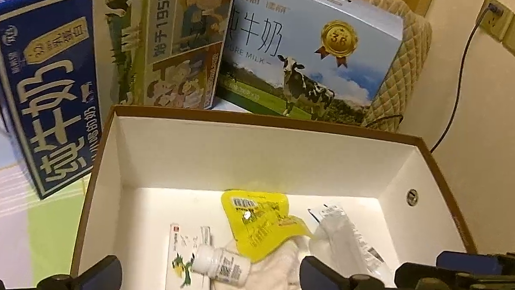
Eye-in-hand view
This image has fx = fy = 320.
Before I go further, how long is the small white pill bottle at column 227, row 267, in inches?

~2 in

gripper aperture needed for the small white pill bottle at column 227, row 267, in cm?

~3 cm

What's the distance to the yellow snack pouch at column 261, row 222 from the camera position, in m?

~0.32 m

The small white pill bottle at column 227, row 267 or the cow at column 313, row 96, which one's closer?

the small white pill bottle

